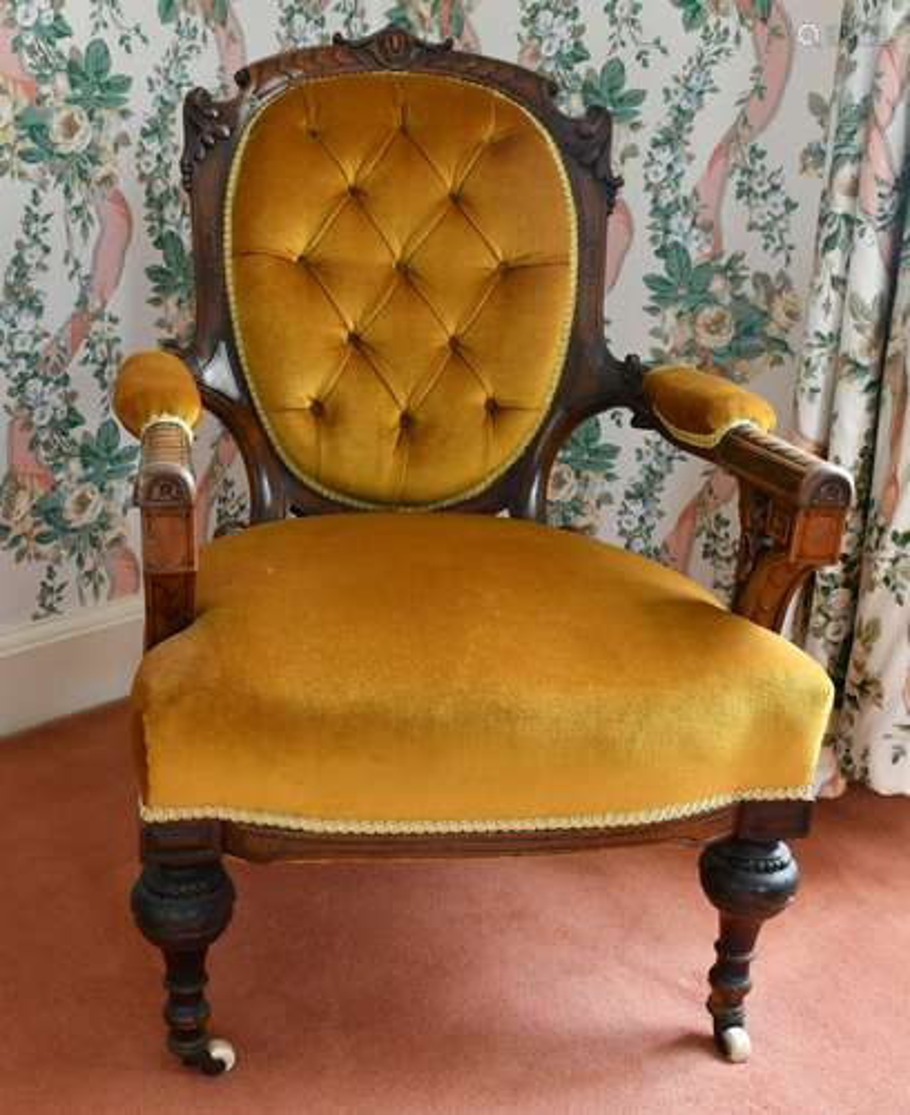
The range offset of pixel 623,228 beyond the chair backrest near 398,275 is 0.44 metres.
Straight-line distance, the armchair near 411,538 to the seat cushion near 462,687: 0.34 metres.
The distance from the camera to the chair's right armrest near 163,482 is 1.62 metres.
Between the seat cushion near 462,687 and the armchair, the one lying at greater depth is the armchair.
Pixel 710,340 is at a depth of 2.60 metres.
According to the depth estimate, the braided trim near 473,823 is 1.69 metres from the camera.
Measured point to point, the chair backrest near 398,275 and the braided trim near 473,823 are 0.75 metres apart.
